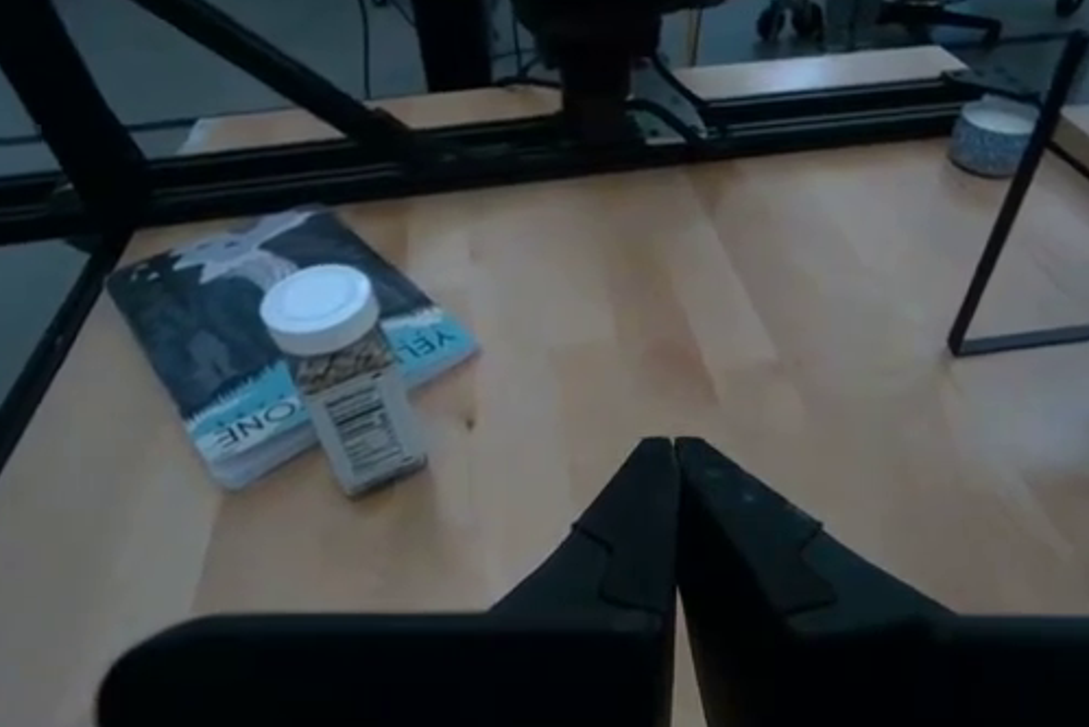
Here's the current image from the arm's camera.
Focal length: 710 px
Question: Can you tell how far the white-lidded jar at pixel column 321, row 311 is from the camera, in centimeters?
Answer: Roughly 28.5 cm.

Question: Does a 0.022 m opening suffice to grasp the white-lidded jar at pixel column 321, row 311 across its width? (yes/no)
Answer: No.

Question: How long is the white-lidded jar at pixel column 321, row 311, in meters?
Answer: Roughly 0.108 m.

